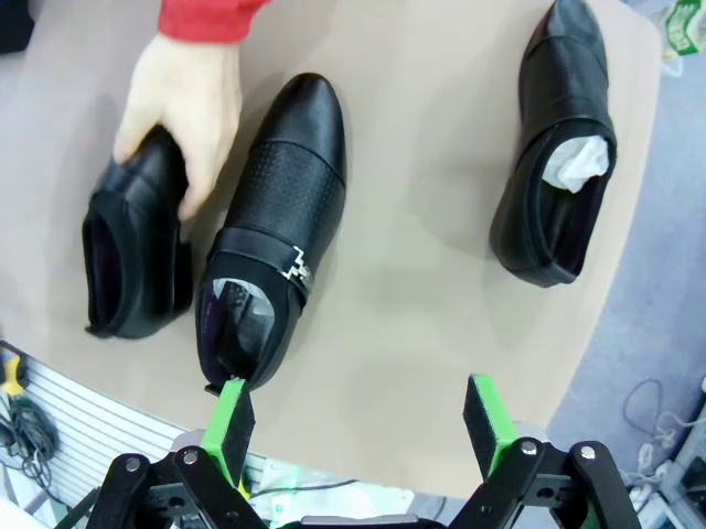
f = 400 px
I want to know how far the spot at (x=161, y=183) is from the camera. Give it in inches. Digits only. 10.7
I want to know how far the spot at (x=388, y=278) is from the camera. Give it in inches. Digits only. 14.4
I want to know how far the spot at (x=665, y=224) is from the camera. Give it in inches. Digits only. 46.2
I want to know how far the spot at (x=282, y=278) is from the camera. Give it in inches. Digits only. 11.1
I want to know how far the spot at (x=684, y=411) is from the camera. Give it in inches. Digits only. 52.2
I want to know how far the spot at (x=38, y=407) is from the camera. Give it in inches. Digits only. 23.6
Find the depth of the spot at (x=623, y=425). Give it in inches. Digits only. 53.0
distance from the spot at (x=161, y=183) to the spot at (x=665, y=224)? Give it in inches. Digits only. 63.1
